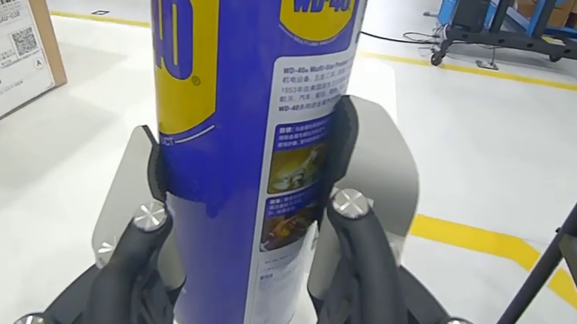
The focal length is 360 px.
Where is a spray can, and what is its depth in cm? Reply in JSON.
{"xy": [254, 31], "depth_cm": 8.2}
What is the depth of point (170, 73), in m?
0.096
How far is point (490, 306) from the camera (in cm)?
85.5
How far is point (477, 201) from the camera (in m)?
1.177
